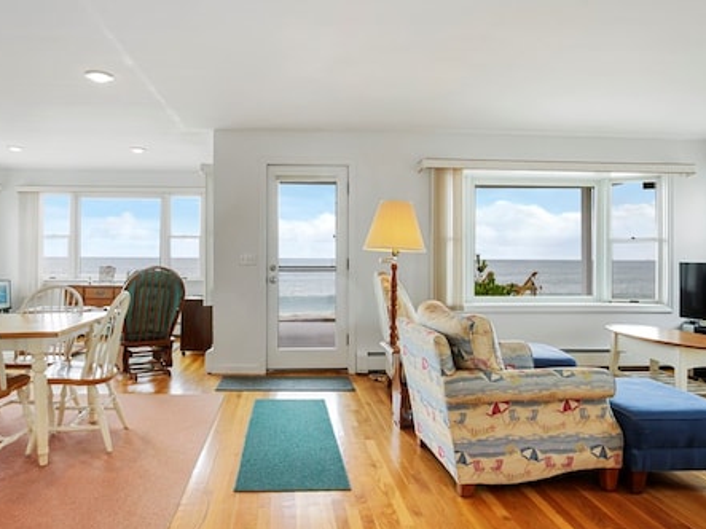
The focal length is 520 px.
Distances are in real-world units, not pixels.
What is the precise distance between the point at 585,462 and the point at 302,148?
136 inches

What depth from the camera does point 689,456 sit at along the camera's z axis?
106 inches

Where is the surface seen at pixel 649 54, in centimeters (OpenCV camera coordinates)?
(174, -124, 316)

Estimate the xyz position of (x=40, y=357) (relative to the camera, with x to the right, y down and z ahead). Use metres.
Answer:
(-1.71, 0.51, 2.71)

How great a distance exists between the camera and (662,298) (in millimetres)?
5579

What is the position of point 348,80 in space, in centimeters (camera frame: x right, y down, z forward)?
(-4, -126, 347)

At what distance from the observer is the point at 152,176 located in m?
7.26

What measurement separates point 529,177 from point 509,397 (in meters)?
3.60

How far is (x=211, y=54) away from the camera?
9.67 feet

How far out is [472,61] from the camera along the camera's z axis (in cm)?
318

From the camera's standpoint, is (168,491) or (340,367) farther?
(340,367)

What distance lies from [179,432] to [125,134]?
125 inches

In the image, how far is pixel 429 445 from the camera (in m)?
2.96

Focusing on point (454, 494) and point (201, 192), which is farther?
point (201, 192)

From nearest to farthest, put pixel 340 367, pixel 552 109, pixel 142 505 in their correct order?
pixel 142 505 → pixel 552 109 → pixel 340 367

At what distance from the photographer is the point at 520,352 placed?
337cm

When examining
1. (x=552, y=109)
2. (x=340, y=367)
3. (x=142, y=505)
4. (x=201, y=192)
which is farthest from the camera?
(x=201, y=192)

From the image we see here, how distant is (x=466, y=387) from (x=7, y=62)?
128 inches

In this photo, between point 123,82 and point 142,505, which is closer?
point 142,505

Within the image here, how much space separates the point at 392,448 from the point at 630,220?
12.9ft

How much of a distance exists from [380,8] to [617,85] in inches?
84.1

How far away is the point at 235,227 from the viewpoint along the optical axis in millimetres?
4854

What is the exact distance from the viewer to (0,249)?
686 centimetres
